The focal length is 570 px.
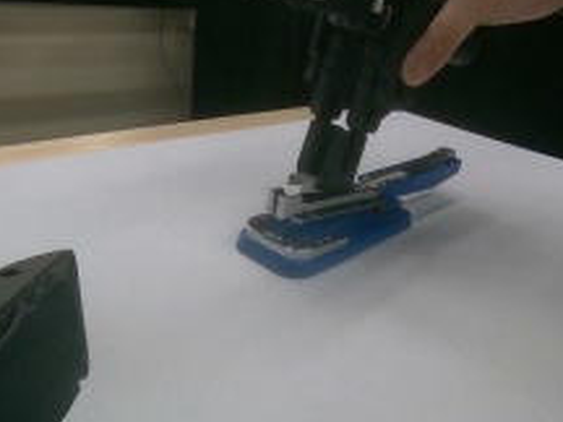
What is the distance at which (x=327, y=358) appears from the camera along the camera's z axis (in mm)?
265

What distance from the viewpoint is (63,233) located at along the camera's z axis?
0.341 metres

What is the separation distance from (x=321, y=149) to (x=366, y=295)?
3.59 inches

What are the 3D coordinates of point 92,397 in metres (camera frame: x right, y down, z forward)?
(-0.076, 0.075, 0.225)

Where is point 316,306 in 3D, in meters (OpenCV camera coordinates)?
(0.019, 0.052, 0.306)

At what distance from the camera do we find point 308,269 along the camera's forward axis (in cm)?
33.1

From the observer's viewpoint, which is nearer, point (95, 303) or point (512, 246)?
point (95, 303)

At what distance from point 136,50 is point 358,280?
161.6 cm

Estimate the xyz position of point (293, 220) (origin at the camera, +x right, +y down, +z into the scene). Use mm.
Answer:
(7, 6, 337)

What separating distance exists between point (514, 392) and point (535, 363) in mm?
30

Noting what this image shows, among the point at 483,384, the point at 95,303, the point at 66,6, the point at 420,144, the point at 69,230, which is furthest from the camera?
the point at 66,6

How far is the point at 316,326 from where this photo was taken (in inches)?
11.31

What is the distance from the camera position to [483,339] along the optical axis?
0.294 metres

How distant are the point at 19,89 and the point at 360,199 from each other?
1.464 metres

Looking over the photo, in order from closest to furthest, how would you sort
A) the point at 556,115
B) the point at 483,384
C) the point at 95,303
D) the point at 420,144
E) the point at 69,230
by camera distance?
the point at 483,384
the point at 95,303
the point at 69,230
the point at 420,144
the point at 556,115

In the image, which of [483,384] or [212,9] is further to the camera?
[212,9]

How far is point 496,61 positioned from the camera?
0.876 m

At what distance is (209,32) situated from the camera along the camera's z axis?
1649 mm

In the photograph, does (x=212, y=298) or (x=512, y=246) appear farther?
(x=512, y=246)

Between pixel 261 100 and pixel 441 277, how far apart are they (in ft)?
3.941

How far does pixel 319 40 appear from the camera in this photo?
0.348 meters

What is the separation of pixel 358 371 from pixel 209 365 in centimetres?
6.9

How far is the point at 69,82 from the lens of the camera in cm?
166.7
